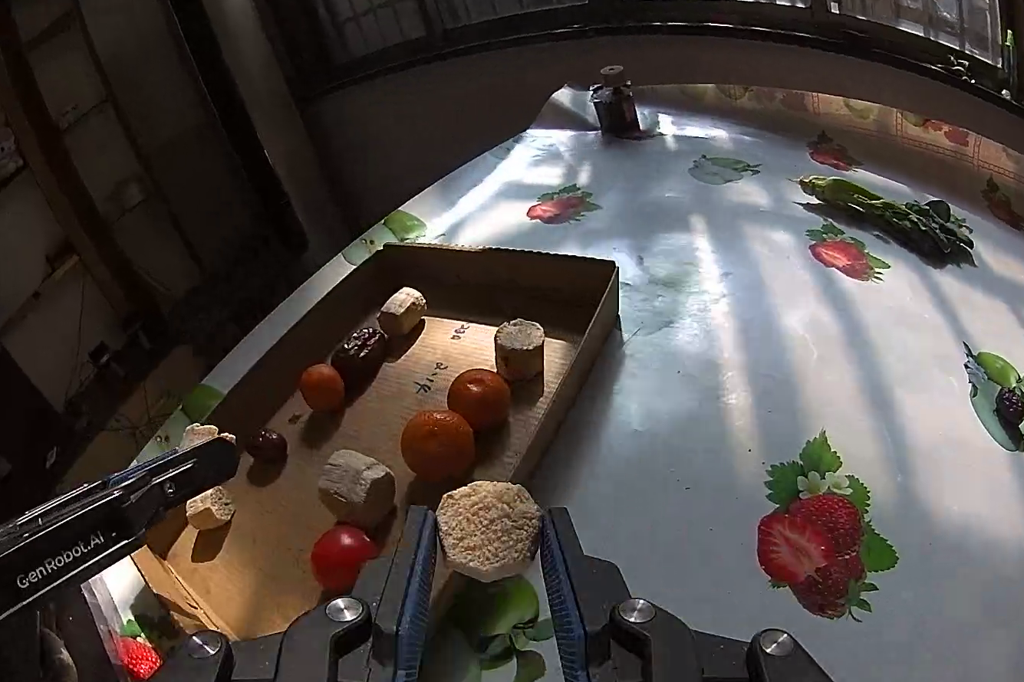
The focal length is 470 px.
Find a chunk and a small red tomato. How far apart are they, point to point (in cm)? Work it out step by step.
Chunk: pixel (488, 519), depth: about 11.5 cm
Small red tomato: pixel (338, 555), depth: about 19.1 cm
Difference in the image plane: about 7.5 cm
Depth difference = 19.1 - 11.5 = 7.6 cm
Straight-line distance = sqrt(difference in the image plane^2 + depth difference^2) = sqrt(7.5^2 + 7.6^2) = 10.7 cm
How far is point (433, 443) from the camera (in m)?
0.219
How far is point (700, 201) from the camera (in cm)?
37.6
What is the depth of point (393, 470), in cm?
24.9
